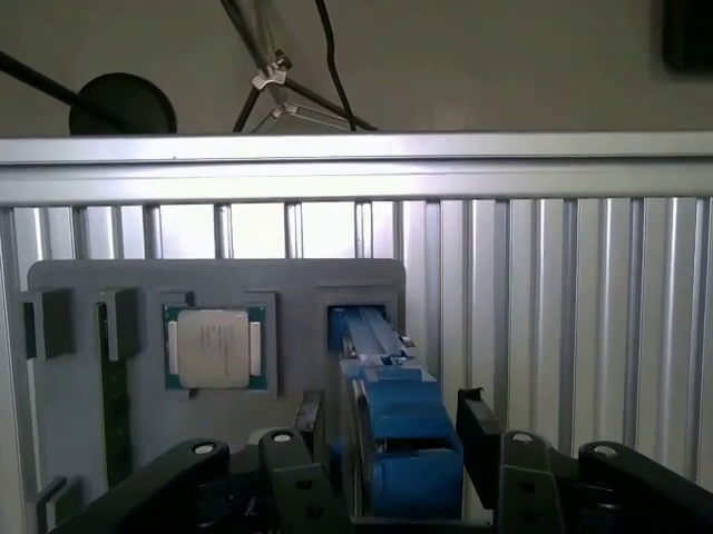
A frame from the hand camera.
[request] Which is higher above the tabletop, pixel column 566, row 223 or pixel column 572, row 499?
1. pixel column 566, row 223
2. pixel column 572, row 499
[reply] 2.
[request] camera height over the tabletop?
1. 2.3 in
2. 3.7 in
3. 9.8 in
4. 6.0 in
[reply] 3.
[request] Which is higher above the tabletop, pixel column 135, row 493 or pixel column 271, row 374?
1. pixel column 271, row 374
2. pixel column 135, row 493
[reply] 2.
